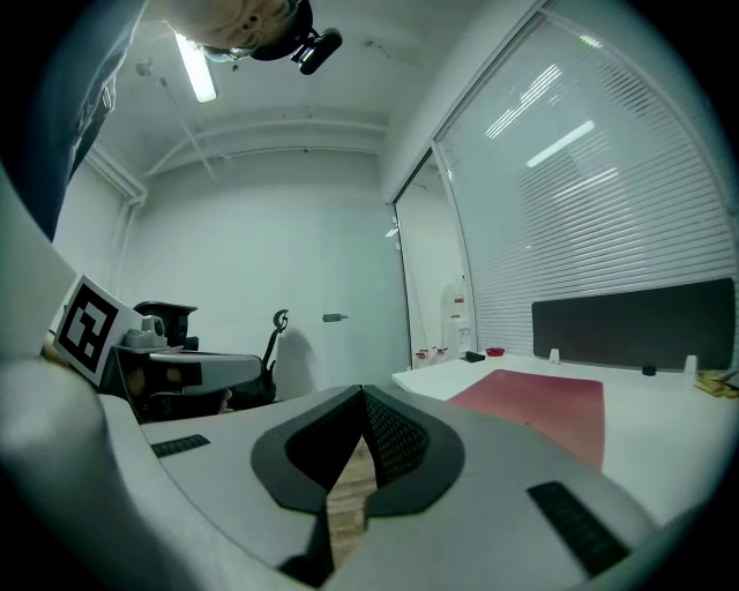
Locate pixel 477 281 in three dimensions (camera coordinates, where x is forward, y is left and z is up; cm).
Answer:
(93.3, -67.8, 11.3)

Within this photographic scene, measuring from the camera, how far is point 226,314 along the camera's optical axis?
61.93 inches

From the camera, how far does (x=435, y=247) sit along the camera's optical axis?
6.660 ft

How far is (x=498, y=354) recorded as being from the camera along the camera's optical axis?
0.728 m

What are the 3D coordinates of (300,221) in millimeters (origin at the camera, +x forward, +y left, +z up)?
(1807, 716, 893)

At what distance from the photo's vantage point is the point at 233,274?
1618 millimetres

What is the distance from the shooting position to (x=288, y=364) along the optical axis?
64.53 inches

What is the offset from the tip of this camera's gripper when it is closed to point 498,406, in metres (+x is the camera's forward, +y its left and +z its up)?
(0.243, -0.361, -0.230)

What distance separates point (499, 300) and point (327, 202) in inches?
77.00

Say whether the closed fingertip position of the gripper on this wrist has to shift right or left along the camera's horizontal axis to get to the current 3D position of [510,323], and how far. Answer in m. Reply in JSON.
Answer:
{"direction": "right", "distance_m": 0.747}

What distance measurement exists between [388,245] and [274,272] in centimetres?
129.0

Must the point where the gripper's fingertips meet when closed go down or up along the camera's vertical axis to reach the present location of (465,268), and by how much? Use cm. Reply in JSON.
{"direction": "up", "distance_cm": 25.3}

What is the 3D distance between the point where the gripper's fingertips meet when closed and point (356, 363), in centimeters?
169.1

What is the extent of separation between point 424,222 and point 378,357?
66.92 inches

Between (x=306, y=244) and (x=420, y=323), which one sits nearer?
(x=306, y=244)

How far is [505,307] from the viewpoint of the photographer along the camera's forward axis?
755mm

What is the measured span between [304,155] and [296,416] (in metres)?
2.879

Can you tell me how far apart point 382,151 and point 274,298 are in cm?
237.9

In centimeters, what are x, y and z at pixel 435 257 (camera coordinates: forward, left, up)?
(207.1, -90.4, 52.9)

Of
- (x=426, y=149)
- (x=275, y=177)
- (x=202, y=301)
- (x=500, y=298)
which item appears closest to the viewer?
(x=500, y=298)

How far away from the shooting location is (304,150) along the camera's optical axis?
6.331ft

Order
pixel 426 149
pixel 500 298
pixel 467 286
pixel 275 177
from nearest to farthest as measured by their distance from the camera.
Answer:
pixel 500 298, pixel 467 286, pixel 426 149, pixel 275 177

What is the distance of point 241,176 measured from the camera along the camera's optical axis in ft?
5.627

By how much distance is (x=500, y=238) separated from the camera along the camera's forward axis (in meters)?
0.746

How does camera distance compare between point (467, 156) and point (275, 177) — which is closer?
point (467, 156)

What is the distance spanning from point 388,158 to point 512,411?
2570 mm

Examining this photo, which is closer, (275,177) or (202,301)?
(202,301)
